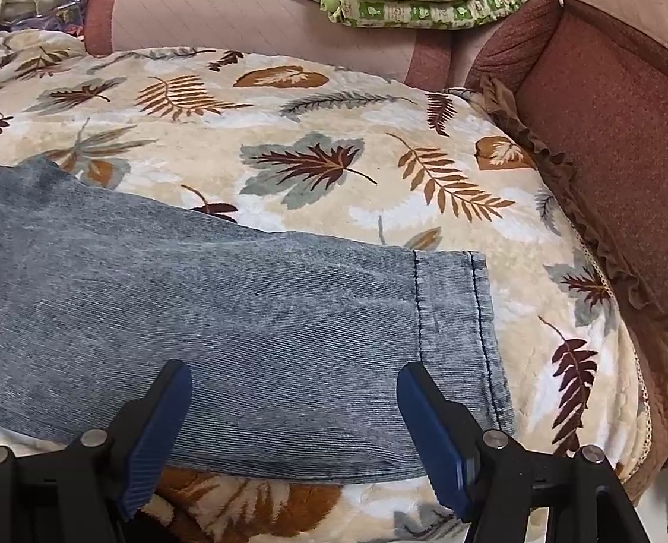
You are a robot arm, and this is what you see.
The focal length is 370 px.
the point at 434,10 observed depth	537 mm
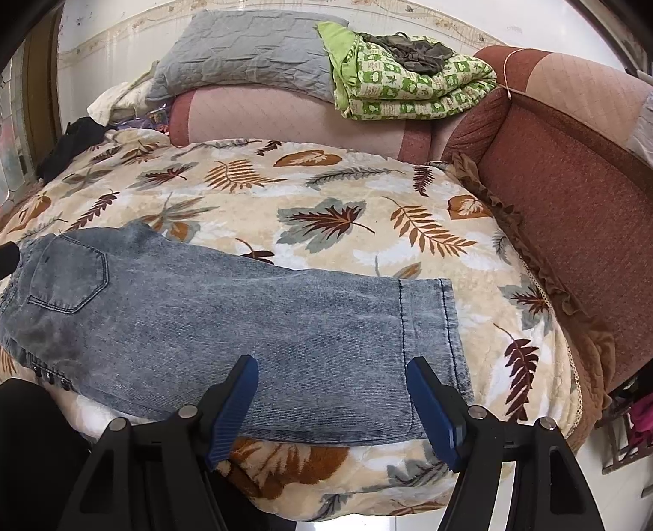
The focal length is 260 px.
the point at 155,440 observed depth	55 mm
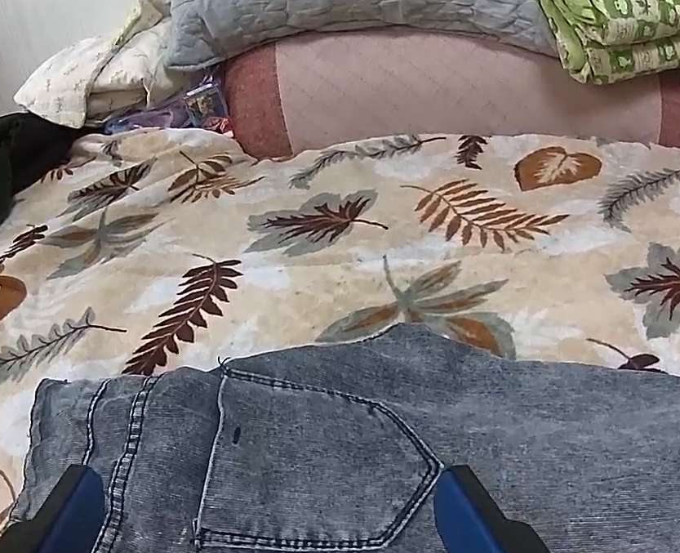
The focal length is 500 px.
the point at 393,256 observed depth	478 mm
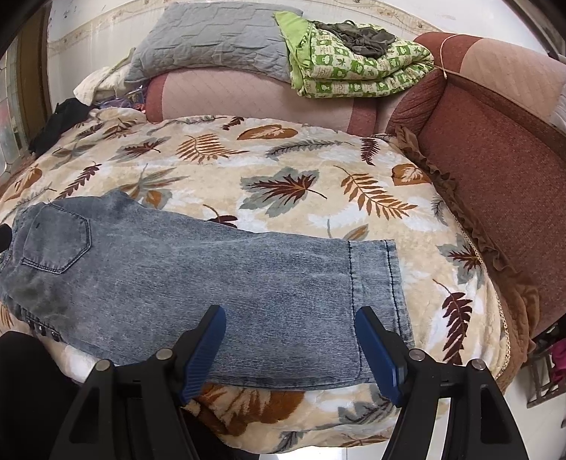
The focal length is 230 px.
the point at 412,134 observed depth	583 mm
